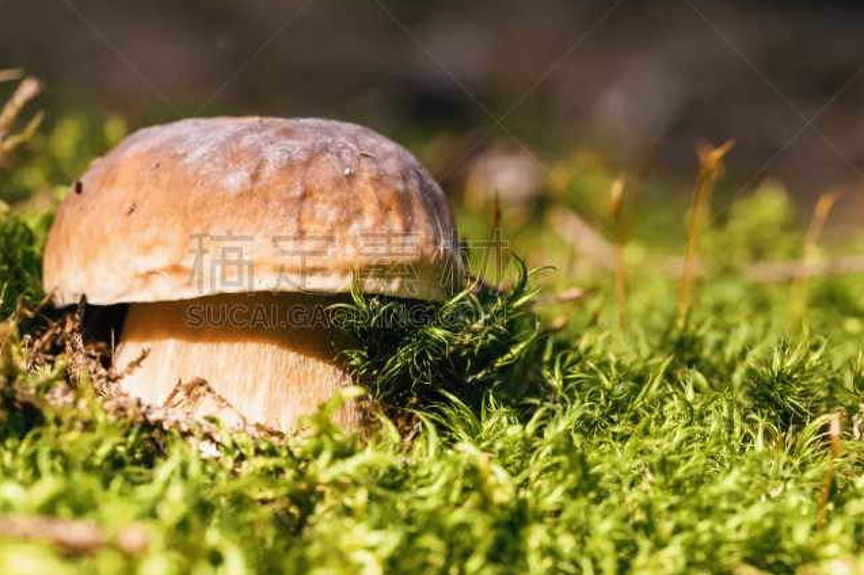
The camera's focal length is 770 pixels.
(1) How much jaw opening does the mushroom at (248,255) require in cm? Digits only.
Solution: 6.5
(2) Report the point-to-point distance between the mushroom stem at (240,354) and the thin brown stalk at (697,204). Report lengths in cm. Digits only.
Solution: 10.5
